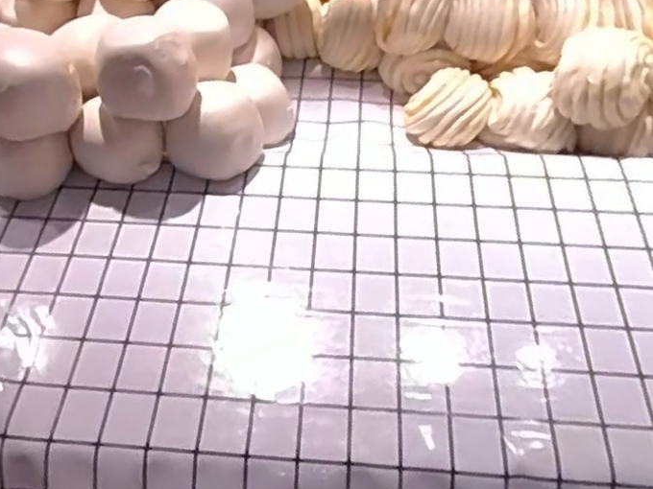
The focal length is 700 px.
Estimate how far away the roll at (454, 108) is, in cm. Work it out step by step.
Endpoints: (403, 109), (491, 109)
True size ≈ 9.3 cm
Apparent size = 491 - 403 = 88 px
Depth = focal length × true size / apparent size = 700 × 9.3 / 88 = 74.0 cm
